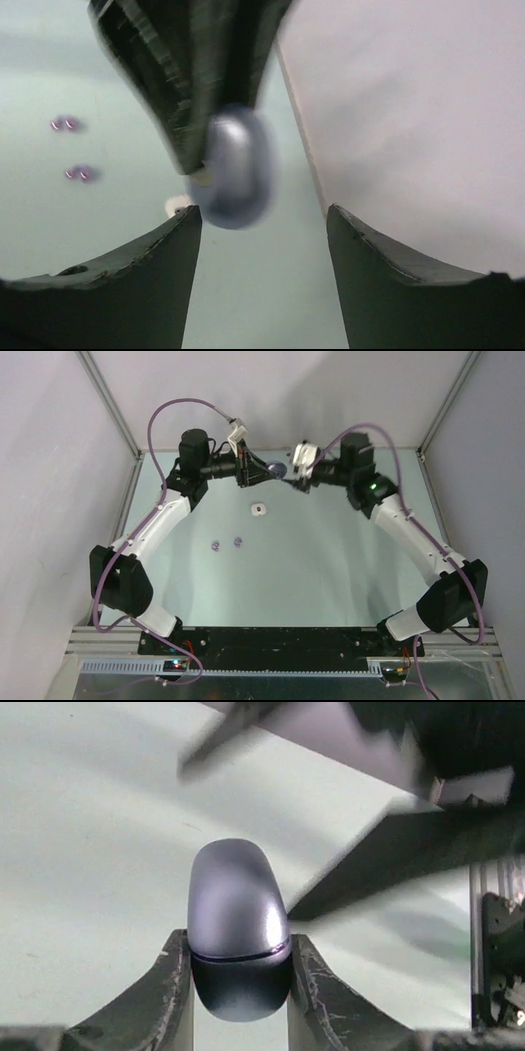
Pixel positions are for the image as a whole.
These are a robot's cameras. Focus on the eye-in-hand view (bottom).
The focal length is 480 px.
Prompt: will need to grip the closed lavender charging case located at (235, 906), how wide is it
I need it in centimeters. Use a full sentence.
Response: The estimated width of the closed lavender charging case located at (235, 906) is 2.6 centimeters.

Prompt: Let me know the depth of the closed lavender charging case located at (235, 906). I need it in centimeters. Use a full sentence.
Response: In this image, the depth of the closed lavender charging case located at (235, 906) is roughly 12.3 centimeters.

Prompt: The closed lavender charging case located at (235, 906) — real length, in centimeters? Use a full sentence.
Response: At full length, the closed lavender charging case located at (235, 906) measures close to 5.1 centimeters.

